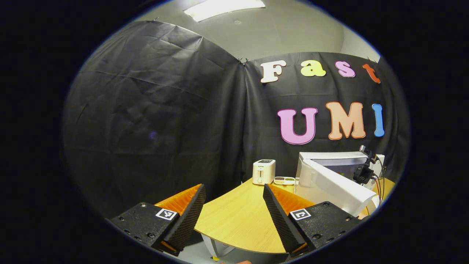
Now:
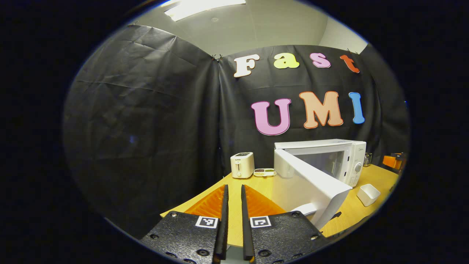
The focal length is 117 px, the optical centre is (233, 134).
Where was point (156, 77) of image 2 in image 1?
[184, 77]
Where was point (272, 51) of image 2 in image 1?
[298, 57]
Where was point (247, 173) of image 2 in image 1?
[268, 180]
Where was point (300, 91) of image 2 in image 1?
[327, 101]
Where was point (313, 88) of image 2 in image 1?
[339, 98]
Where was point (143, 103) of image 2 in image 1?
[170, 102]
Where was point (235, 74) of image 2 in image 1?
[262, 80]
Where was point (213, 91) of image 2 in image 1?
[240, 95]
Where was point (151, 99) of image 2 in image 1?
[179, 98]
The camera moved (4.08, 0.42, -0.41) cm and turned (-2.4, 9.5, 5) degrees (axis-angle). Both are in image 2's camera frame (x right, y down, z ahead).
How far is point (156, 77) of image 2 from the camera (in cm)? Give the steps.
In image 1: (184, 77)
Lens distortion: too large to triangulate
Depth ~ 46.6 cm
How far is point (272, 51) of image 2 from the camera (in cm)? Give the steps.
In image 1: (298, 57)
Lens distortion: too large to triangulate
Depth ~ 83.2 cm
